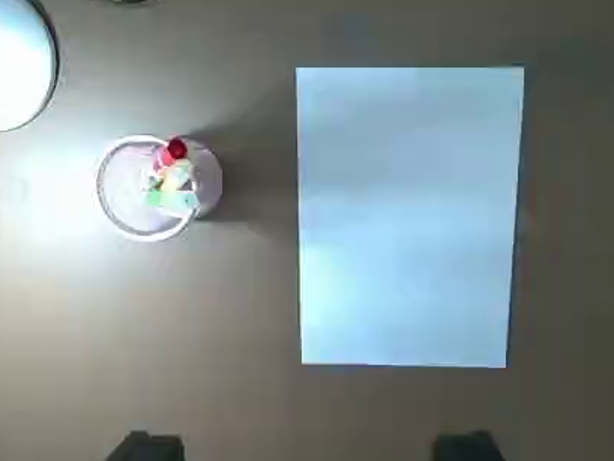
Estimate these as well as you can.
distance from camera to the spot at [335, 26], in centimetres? 54.5 centimetres.
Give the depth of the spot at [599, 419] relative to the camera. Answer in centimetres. 57.8 centimetres.
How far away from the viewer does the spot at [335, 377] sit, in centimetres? 60.2 centimetres.
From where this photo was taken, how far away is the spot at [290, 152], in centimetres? 56.9 centimetres.
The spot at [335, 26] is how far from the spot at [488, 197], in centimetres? 21.6 centimetres.
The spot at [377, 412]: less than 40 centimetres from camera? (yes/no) No.
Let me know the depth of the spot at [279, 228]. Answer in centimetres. 58.3 centimetres.
